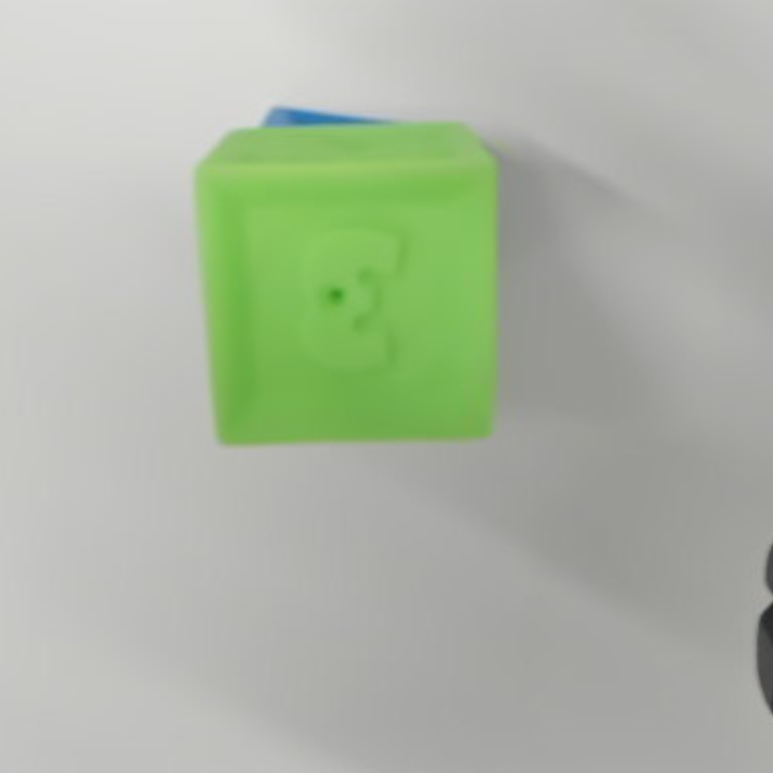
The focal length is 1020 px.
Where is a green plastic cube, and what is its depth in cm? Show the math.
Position in the image: (347, 235)
Edge pixels: (205, 286), (494, 279)
Apparent size = sqrt((494 - 205)^2 + (286 - 279)^2) = 289 px
Actual size ≈ 5.4 cm
Depth = focal length * actual size / apparent size = 1020 * 5.4 / 289 = 19.1 cm
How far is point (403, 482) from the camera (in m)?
0.311
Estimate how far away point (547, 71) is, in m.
0.277
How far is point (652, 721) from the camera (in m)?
0.336
